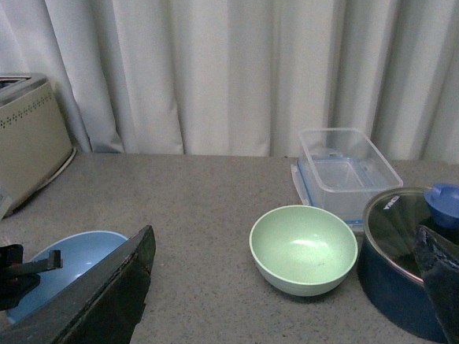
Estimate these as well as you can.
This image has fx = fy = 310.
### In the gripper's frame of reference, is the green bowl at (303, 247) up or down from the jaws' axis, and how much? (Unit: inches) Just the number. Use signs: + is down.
10.0

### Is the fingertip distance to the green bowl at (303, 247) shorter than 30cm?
no

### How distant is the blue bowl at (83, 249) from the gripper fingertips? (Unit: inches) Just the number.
15.5

